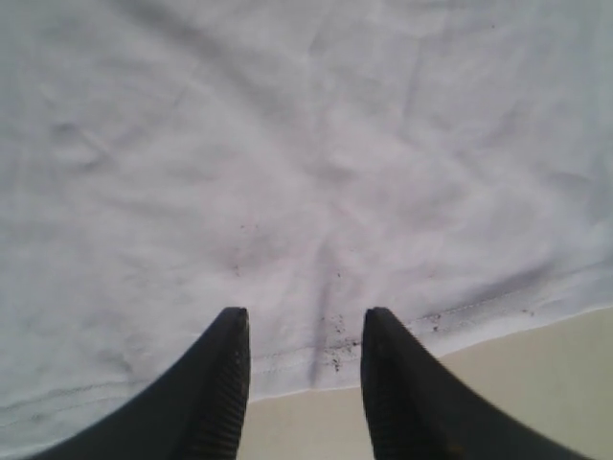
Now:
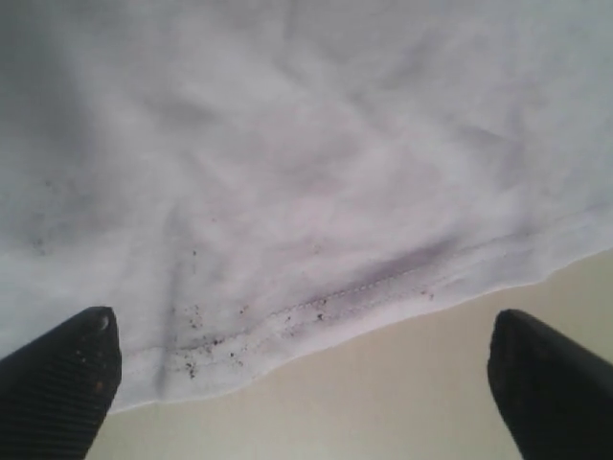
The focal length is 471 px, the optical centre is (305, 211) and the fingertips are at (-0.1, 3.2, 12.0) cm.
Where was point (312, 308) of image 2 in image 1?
[429, 321]
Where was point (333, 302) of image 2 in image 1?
[446, 317]
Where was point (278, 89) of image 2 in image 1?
[399, 151]
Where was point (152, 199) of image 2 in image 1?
[309, 236]
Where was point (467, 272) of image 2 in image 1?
[563, 294]
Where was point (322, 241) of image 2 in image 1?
[435, 267]
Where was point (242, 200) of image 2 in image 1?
[373, 235]
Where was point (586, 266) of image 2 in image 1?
out of view
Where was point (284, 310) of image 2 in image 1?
[406, 322]
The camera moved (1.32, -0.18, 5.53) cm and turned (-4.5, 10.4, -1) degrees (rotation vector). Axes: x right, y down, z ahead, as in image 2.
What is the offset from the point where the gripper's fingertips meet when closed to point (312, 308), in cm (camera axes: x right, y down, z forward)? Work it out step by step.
Match in image 1: (429, 321)
Lens distortion: small
Corrected for the turn = (429, 321) rotated by (4.5, -10.4, 1) degrees = (338, 281)
Disparity in y = 281 − 308 = -27 px
Pixels from centre = 281 − 211 = 70 px
Depth = (focal length × move down − pixels from centre × move ahead) / disparity = (471 × (-0.18) − 70 × 5.53) / (-27) = (-84.78 − 387.1) / (-27) = -471.88 / (-27) = 17.5 cm
Right of the camera = (x − centre x) × depth / focal length = (312 − 305) × 17.5 / 471 = 0.3 cm
Down from the camera = (y − centre y) × depth / focal length = (308 − 211) × 17.5 / 471 = 3.6 cm
From the fingertips = (right, down, depth) − fingertips = (0.3, 3.6, 17.5) − (-0.1, 3.2, 12.0) = (0.4, 0.4, 5.5) cm
Between the fingers? no
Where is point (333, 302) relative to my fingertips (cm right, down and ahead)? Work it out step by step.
Match in image 1: (446, 317)
Lens distortion: small
Corrected for the turn = (446, 317) rotated by (4.5, -10.4, 1) degrees = (354, 277)
Disparity in y = 277 − 302 = -25 px
Pixels from centre = 277 − 211 = 66 px
Depth = (focal length × move down − pixels from centre × move ahead) / disparity = (471 × (-0.18) − 66 × 5.53) / (-25) = (-84.78 − 364.98) / (-25) = -449.76 / (-25) = 18.0 cm
Right of the camera = (x − centre x) × depth / focal length = (333 − 305) × 18.0 / 471 = 1.1 cm
Down from the camera = (y − centre y) × depth / focal length = (302 − 211) × 18.0 / 471 = 3.5 cm
From the fingertips = (right, down, depth) − fingertips = (1.1, 3.5, 18.0) − (-0.1, 3.2, 12.0) = (1.2, 0.3, 6.0) cm
Between the fingers? no
